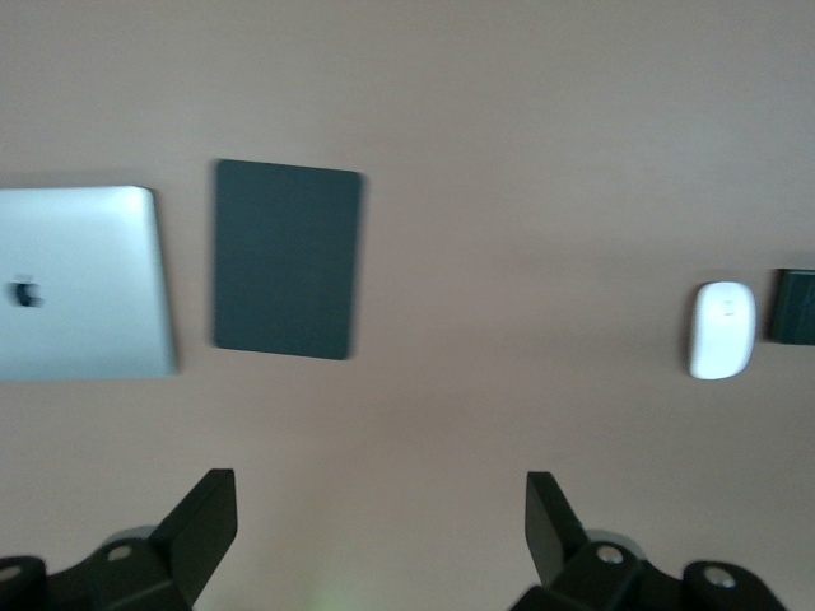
### Counting objects from the left edge of the photo, would the laptop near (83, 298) be counted before the mouse?
Yes.

### If a spotlight crossed the photo starting at the right edge, would it light the laptop before or after lighting the centre?
After.

### Which way should the mouse slide to reach the nearer side edge of the photo, left or right?
Right.

